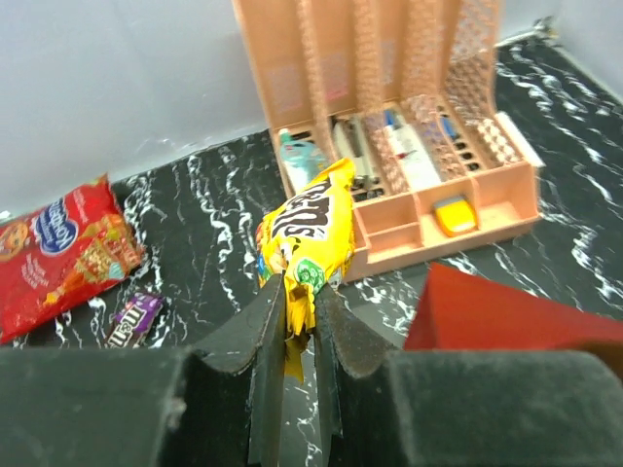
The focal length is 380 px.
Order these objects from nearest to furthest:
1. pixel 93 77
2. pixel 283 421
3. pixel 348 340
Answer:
pixel 348 340 → pixel 283 421 → pixel 93 77

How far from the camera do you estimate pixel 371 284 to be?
0.54 meters

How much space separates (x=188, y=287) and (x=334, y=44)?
0.43m

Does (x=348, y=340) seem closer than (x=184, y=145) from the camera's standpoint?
Yes

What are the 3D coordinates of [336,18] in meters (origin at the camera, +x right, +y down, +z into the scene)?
(0.045, -0.309, 0.539)

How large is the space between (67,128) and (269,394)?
0.69 meters

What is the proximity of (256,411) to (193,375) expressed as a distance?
0.03 m

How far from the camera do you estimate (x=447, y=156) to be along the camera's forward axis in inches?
22.34

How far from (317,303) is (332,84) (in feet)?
1.91

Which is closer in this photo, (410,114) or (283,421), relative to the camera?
(283,421)

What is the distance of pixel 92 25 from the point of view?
0.52 meters

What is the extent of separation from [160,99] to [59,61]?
144 mm

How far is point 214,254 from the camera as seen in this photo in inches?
23.45

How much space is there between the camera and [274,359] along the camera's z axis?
9.4cm

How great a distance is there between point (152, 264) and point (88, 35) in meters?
0.34

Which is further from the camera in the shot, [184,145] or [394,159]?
[184,145]

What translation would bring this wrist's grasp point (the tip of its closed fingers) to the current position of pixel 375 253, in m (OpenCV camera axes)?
(0.103, 0.006, 0.396)

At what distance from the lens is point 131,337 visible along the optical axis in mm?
519

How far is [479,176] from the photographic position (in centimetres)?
50.1

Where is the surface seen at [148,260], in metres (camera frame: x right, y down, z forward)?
(-0.248, 0.038, 0.606)

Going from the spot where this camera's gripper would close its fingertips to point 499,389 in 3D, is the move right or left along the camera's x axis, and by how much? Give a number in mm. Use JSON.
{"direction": "right", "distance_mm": 18}

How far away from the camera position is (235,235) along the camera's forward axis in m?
0.61

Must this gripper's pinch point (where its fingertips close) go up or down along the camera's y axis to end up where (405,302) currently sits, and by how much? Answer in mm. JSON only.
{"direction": "down", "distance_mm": 70}

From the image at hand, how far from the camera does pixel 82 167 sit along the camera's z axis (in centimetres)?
68.1

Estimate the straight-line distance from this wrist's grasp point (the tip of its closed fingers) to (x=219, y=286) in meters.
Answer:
0.44

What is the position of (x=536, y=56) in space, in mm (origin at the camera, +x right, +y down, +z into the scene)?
(444, -343, 721)

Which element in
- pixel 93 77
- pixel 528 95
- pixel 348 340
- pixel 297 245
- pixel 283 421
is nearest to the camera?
pixel 348 340
